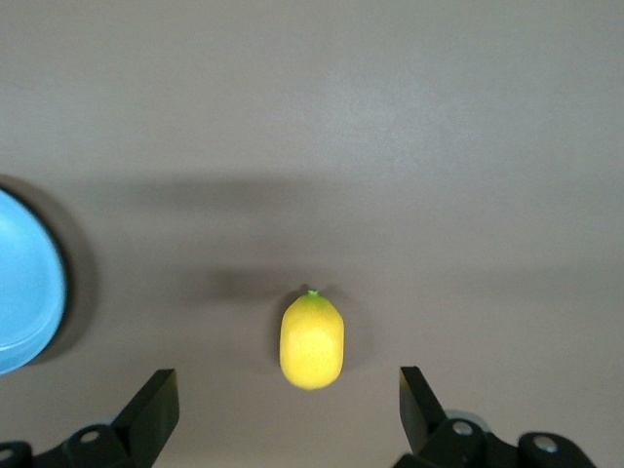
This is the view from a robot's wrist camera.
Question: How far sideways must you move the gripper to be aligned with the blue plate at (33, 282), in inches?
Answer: Left by 10.0 in.

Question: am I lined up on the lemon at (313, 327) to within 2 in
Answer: Yes.

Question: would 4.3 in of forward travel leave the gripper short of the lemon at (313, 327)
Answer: Yes.

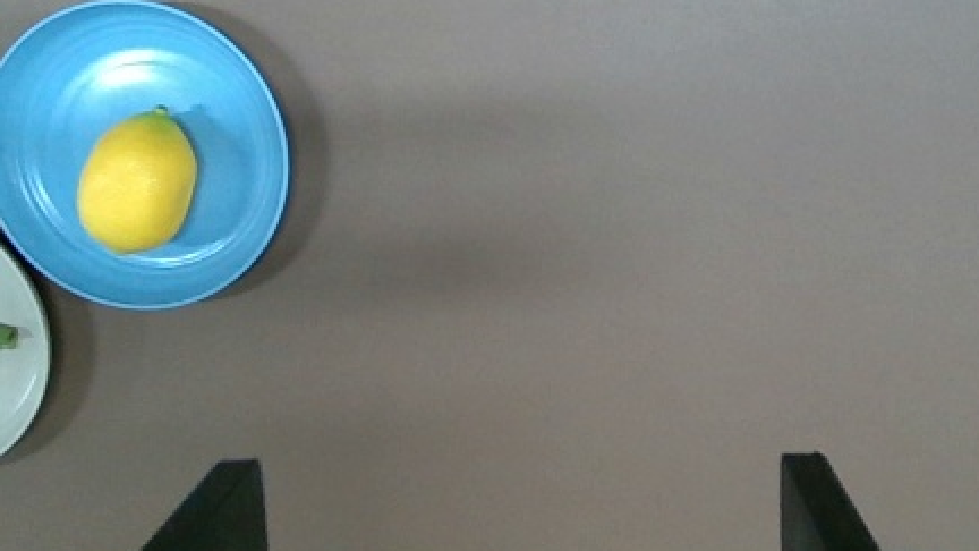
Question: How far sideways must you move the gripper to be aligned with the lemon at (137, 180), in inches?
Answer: Left by 9.7 in.

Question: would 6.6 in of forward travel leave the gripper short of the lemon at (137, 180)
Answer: Yes.

